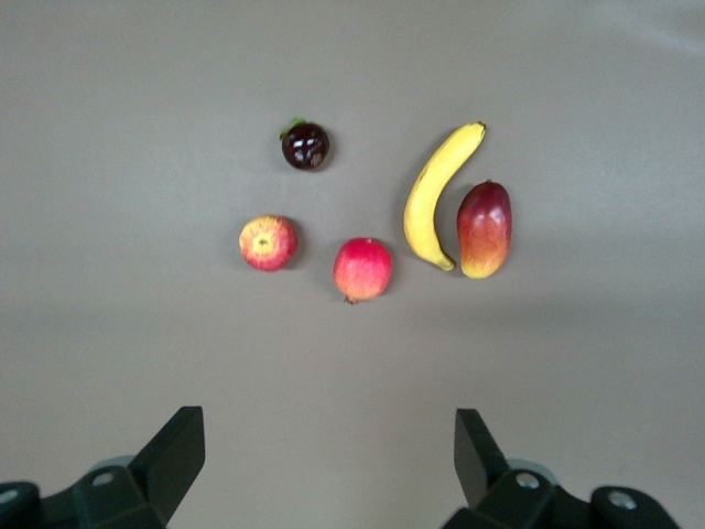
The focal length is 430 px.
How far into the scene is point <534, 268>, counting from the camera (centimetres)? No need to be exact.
58

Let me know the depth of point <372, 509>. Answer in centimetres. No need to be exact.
64

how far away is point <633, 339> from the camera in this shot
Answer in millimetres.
578

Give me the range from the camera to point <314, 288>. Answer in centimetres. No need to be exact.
60

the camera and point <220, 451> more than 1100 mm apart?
No.

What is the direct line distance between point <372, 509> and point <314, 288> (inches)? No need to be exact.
14

